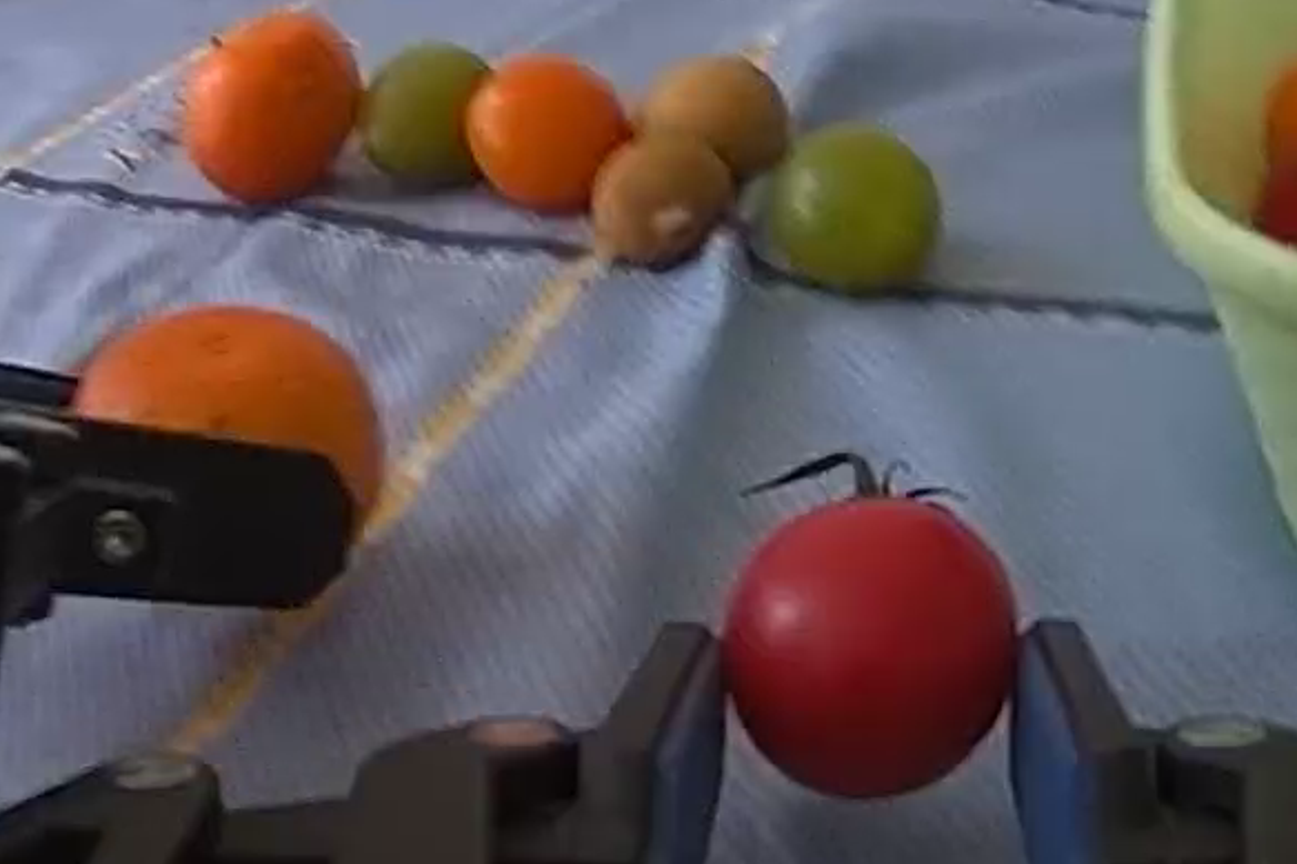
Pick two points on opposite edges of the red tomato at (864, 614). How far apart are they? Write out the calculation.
Physical size ≈ 2.7 cm
Opposite edges: (835, 497), (910, 795)
Size in the image = √((910 - 835)² + (795 - 497)²) = 307 px
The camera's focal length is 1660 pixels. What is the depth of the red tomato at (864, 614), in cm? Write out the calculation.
Depth = focal length · physical size / size in the image = 1660 · 2.7 / 307 = 14.6 cm
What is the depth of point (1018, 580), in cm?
20.9
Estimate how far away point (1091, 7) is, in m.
0.41
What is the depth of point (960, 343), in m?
0.26
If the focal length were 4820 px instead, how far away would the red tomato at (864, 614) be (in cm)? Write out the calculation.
Depth = focal length · physical size / size in the image = 4820 · 2.7 / 307 = 42.4 cm
